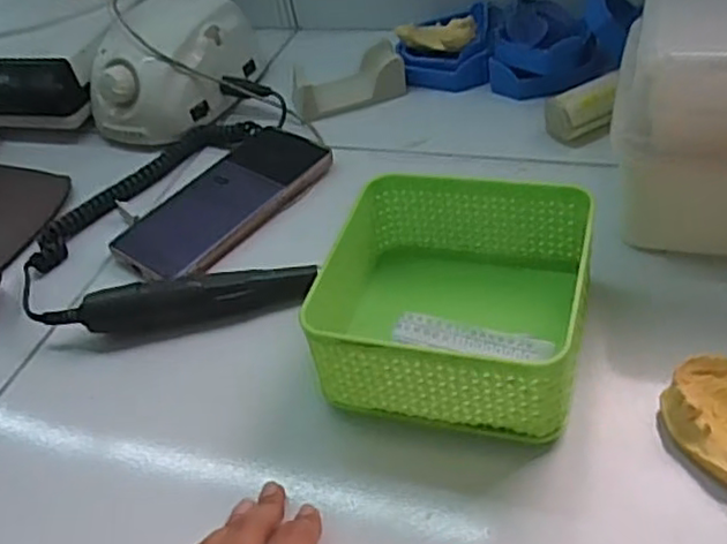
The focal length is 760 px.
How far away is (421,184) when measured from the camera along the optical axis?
17.40 inches

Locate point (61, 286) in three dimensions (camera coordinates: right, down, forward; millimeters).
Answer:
(-205, 10, 518)

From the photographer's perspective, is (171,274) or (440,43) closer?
(171,274)

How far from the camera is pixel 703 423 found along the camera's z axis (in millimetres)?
347

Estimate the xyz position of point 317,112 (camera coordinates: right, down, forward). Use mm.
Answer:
(-36, -128, 609)

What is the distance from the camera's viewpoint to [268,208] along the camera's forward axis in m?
0.537

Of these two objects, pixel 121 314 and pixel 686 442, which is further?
pixel 121 314

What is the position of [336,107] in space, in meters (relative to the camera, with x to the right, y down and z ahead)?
(-0.022, -0.132, 0.614)

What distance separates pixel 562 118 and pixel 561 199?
0.442 ft

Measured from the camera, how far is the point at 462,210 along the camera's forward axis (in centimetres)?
44.6

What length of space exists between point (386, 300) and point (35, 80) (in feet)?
1.172

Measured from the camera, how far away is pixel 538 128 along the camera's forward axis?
55.4 centimetres

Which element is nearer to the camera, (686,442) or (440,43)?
(686,442)

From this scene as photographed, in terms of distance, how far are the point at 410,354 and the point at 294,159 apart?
256 mm

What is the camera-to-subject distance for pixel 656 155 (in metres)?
0.412

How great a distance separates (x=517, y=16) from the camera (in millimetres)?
589

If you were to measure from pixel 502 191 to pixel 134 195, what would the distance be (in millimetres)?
285

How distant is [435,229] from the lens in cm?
46.0

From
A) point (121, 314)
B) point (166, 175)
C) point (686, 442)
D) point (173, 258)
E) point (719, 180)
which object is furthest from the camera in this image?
point (166, 175)

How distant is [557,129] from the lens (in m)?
0.538

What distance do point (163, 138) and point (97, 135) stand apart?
7.7cm

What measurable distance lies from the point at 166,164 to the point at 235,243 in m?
0.123

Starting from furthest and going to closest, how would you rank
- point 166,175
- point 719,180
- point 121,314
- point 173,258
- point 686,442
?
point 166,175, point 173,258, point 121,314, point 719,180, point 686,442
